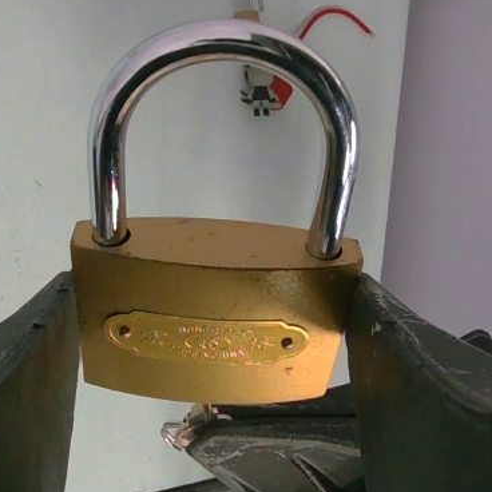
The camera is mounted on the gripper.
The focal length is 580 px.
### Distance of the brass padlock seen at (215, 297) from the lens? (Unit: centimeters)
13.0 cm

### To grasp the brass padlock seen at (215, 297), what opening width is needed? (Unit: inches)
2.2 in

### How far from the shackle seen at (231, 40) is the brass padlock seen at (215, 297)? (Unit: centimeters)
5.7 cm

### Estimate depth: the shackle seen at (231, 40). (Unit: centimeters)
10.4 cm

